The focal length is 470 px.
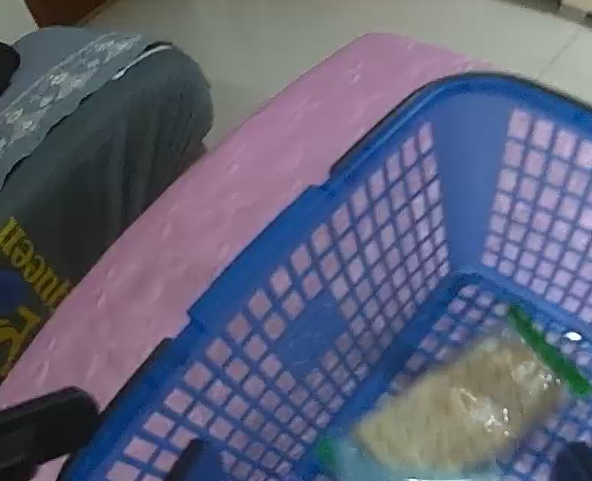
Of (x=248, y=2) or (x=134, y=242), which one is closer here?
(x=134, y=242)

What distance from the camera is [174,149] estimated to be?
669 millimetres

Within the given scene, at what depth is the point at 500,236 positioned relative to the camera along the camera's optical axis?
0.24 meters

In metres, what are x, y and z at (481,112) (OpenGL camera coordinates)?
(0.081, 0.061, -0.195)

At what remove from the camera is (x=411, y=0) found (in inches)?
56.23

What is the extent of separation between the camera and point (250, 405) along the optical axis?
188 millimetres

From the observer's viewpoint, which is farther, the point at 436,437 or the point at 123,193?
the point at 123,193

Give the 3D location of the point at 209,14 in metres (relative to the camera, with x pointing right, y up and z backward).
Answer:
(-0.384, 0.927, -1.742)

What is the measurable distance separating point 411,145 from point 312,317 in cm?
8.5

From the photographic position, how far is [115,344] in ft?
1.02

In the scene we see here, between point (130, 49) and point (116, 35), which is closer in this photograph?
point (130, 49)

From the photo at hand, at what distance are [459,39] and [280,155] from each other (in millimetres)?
1095

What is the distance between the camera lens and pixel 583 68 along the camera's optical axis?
104.0 cm

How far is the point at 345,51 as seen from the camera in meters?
0.46

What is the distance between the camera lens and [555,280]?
228 millimetres

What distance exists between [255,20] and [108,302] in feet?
4.97

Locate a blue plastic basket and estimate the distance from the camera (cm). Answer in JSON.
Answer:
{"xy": [539, 106], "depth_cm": 17.7}

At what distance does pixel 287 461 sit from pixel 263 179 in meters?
0.22
